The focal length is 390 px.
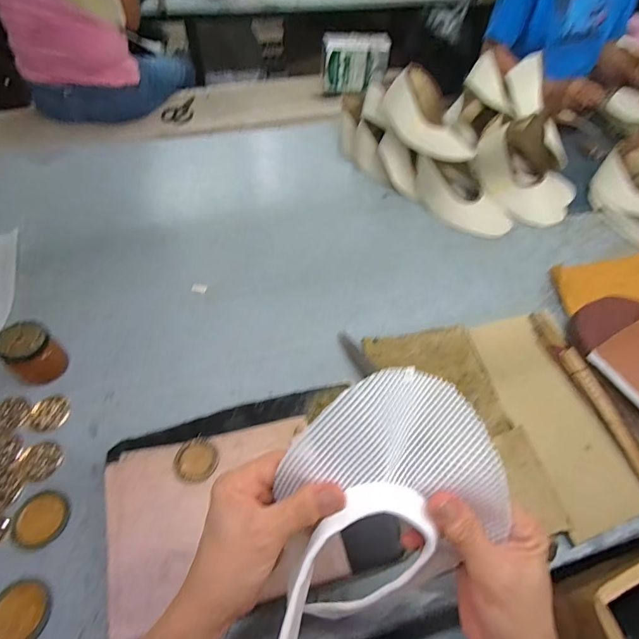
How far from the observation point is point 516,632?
231 millimetres

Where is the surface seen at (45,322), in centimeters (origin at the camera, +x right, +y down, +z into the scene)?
(-39.9, 0.4, 56.8)

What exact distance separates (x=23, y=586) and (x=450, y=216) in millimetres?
811

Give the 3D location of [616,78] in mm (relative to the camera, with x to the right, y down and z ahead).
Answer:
(877, -712, 1156)

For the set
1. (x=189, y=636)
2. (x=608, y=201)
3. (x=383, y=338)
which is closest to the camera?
(x=189, y=636)

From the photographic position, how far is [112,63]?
1191 millimetres

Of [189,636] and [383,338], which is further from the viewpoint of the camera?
[383,338]

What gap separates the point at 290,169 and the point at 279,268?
0.308 meters

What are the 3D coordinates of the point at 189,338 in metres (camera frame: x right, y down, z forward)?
(-0.190, 0.027, 0.566)

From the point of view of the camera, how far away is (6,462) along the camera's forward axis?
453 millimetres

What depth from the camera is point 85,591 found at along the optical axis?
38.4cm

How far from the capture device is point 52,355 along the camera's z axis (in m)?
0.499

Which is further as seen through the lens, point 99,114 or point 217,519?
point 99,114

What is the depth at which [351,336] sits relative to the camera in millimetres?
583

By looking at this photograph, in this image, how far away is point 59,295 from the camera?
0.602 m

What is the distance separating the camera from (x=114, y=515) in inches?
15.32

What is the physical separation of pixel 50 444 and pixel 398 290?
0.528 m

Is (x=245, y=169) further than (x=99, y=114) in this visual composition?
No

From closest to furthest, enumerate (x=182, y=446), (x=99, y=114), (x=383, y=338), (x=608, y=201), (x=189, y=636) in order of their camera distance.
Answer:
(x=189, y=636), (x=182, y=446), (x=383, y=338), (x=608, y=201), (x=99, y=114)

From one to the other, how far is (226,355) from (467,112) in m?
0.733

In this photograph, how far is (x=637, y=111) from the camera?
99.4cm

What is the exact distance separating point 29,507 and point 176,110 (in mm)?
1295

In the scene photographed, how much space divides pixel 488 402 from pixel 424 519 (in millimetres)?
302
